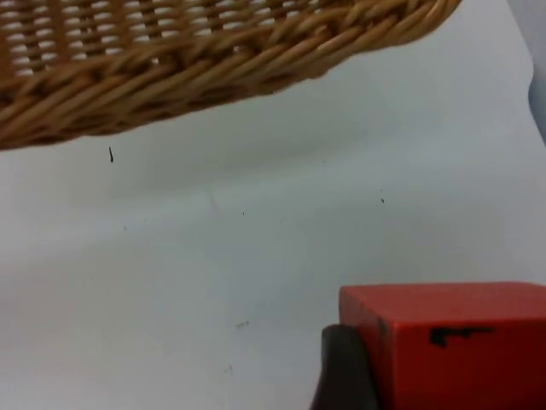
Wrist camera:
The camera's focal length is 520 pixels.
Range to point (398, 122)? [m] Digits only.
0.520
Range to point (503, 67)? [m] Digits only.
0.560
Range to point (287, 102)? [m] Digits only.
0.504
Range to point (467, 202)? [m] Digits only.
0.509
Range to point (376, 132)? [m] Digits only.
0.513
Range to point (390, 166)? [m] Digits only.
0.506
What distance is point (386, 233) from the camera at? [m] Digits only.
0.486
